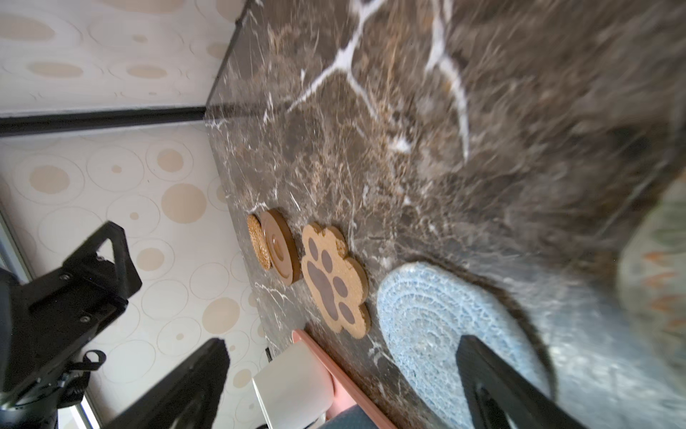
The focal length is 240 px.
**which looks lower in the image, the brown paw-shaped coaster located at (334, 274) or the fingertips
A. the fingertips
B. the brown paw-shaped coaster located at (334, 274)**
A

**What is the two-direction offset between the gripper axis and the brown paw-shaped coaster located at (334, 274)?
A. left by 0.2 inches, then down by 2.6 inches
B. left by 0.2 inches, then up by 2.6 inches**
A

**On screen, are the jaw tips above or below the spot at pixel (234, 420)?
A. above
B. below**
A

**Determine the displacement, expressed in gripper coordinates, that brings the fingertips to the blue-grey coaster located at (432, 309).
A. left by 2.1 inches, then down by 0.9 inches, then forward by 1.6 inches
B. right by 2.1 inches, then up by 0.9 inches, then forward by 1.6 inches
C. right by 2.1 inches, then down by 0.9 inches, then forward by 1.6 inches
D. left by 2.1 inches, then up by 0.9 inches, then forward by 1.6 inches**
C

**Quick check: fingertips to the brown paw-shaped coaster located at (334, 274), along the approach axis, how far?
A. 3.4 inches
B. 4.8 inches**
B

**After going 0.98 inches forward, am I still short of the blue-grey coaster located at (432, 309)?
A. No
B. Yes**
B

